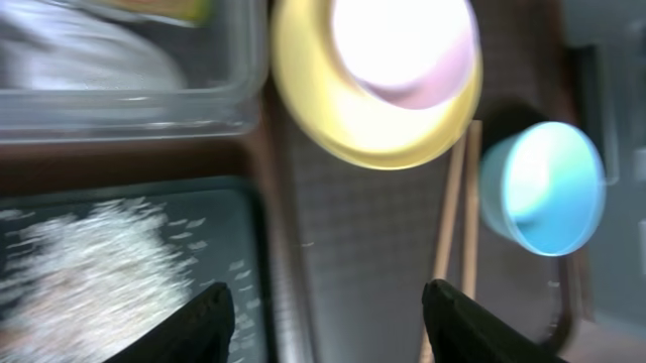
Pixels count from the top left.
Relative to the TCP, is the yellow plate at (x=385, y=136) off to the right?
A) No B) Yes
B)
What depth does the camera see the yellow plate at (x=385, y=136) at?
A) 29 cm B) 58 cm
A)
Where is the rice at (x=106, y=271) left-right relative to the gripper fingers, and how far?
A) left by 15 cm B) right by 15 cm
A)
remaining TCP advance to the rice at (x=106, y=271)?
A) 10 cm B) 7 cm C) 16 cm D) 4 cm
A)
